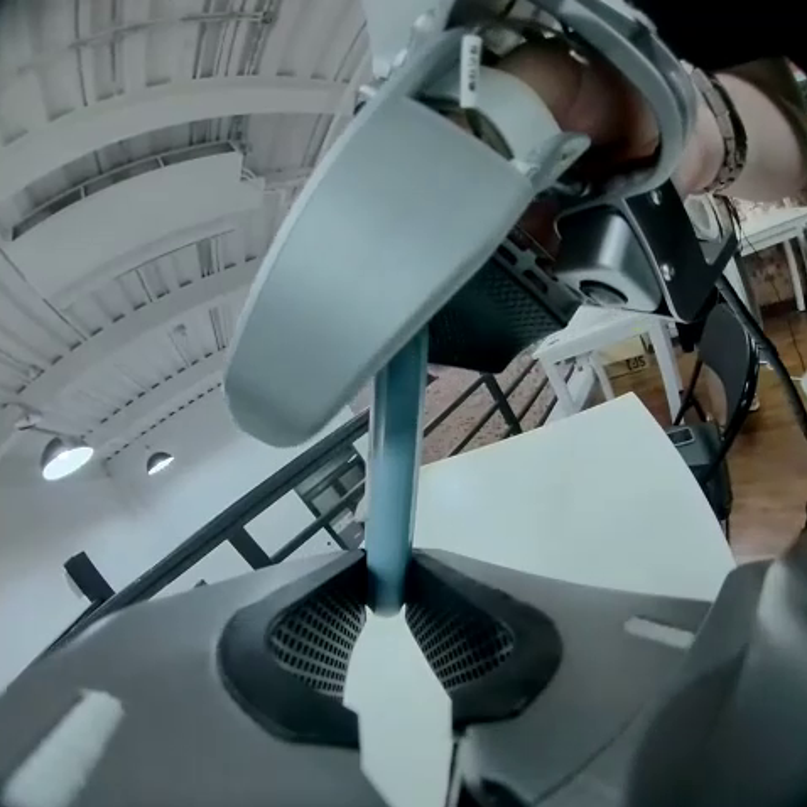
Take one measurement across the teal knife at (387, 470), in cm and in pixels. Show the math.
Physical size ≈ 1.4 cm
Edge pixels: (368, 469), (417, 472)
Apparent size = sqrt((417 - 368)^2 + (472 - 469)^2) = 49 px
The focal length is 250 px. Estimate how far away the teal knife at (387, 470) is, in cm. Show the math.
Distance = focal length * physical size / apparent size = 250 * 1.4 / 49 = 7.1 cm
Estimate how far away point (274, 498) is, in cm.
79.3
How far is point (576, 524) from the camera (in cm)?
28.1
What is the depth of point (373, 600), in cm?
8.1
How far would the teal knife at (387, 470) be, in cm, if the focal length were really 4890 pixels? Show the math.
Distance = focal length * physical size / apparent size = 4890 * 1.4 / 49 = 139.7 cm
